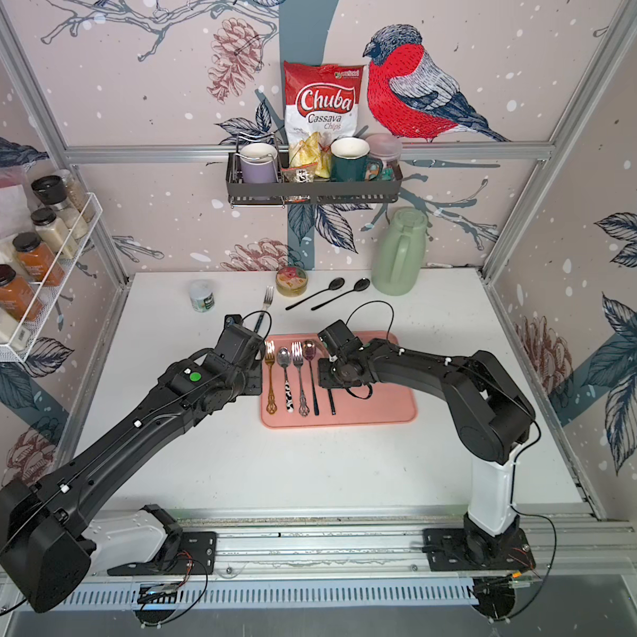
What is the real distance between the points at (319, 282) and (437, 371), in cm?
67.3
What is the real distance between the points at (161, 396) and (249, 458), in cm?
42.7
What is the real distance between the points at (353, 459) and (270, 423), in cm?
20.6
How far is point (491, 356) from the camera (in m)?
0.554
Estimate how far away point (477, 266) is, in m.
1.290
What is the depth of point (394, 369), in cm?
65.6
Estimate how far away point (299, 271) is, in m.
1.207
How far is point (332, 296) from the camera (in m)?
1.174
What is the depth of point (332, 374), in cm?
87.0
